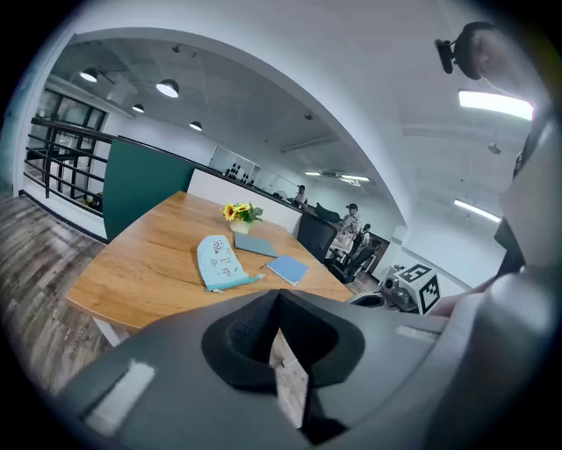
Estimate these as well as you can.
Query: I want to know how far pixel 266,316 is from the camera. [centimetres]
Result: I'd estimate 8.6cm.
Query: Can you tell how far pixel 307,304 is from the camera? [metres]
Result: Maybe 0.078m.
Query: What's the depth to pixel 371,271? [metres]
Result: 3.800m or so.
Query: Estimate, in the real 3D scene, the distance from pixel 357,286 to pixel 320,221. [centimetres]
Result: ~255.0cm
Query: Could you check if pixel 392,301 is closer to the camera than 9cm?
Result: No
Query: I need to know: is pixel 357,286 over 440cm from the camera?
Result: No
